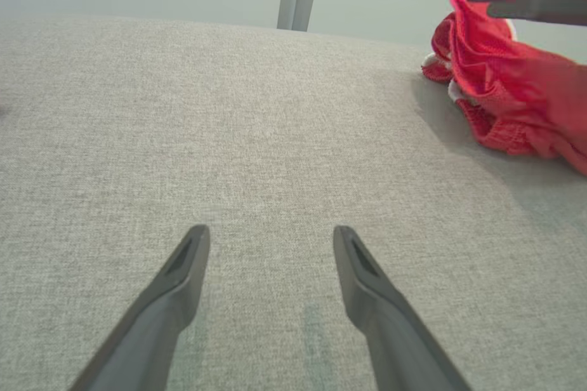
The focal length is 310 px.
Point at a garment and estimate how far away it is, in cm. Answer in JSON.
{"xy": [528, 95], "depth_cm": 19.0}
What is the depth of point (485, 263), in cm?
15.4
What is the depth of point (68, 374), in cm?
10.4
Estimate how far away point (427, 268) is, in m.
0.148
